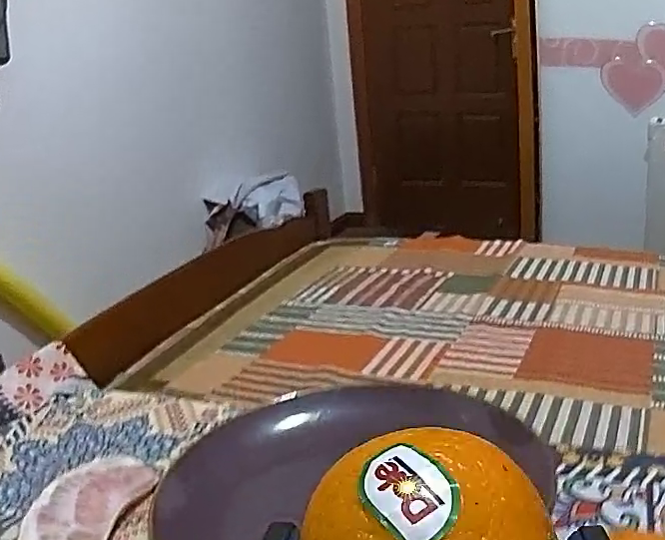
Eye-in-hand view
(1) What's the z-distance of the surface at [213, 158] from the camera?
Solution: It's about 215.2 cm away.
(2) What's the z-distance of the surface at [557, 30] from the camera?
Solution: It's about 190.8 cm away.
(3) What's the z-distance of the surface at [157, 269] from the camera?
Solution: It's about 190.7 cm away.
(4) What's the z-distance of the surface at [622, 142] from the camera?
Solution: It's about 190.3 cm away.
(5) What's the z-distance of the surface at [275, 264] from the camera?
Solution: It's about 136.0 cm away.
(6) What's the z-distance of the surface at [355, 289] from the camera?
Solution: It's about 116.4 cm away.
